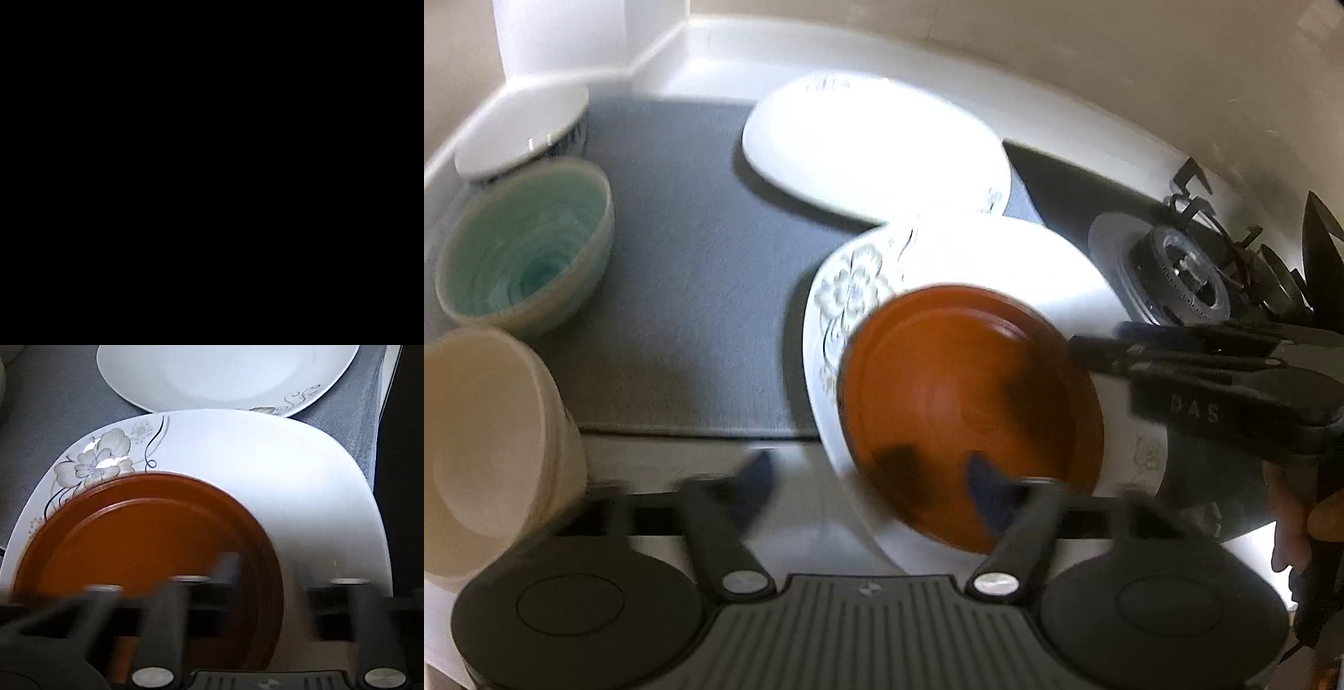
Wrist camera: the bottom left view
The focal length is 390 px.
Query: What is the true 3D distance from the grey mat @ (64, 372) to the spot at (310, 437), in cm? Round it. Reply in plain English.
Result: The distance of the grey mat @ (64, 372) from the spot at (310, 437) is about 25 cm.
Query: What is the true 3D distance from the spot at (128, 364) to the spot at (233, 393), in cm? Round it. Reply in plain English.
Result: The distance of the spot at (128, 364) from the spot at (233, 393) is about 9 cm.
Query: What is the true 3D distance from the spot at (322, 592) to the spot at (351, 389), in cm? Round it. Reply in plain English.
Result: The distance of the spot at (322, 592) from the spot at (351, 389) is about 21 cm.
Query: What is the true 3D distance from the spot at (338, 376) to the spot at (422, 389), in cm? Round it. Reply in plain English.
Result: The distance of the spot at (338, 376) from the spot at (422, 389) is about 8 cm.
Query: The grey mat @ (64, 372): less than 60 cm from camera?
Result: Yes
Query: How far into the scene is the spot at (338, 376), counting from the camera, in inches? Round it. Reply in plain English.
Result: Relative to the camera, the spot at (338, 376) sits at a depth of 10 in.
